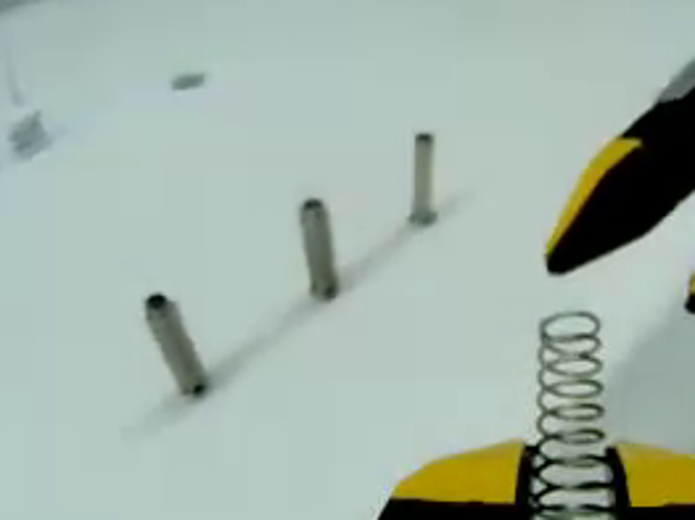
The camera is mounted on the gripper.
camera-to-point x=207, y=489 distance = 223 millimeters
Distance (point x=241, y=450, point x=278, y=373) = 44 millimeters
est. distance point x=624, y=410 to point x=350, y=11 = 567 millimeters
